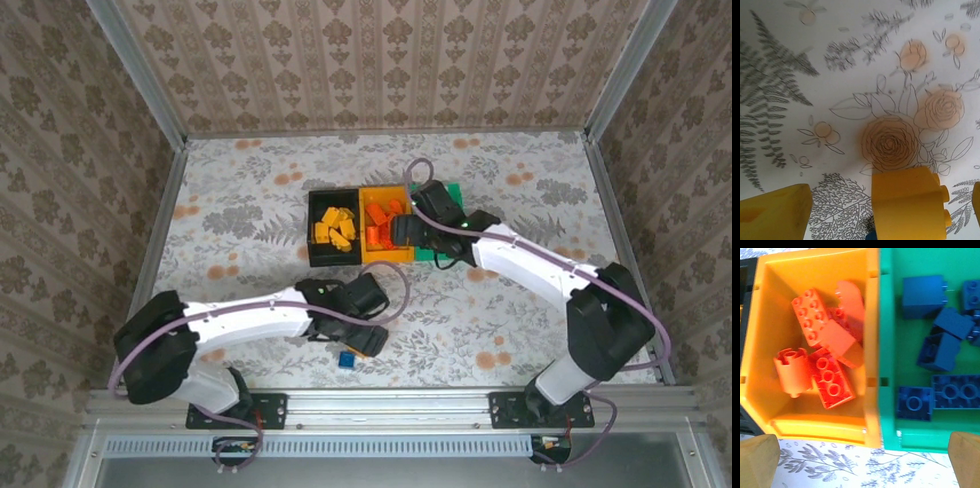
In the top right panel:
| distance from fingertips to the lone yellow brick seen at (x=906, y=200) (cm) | 1.4 |
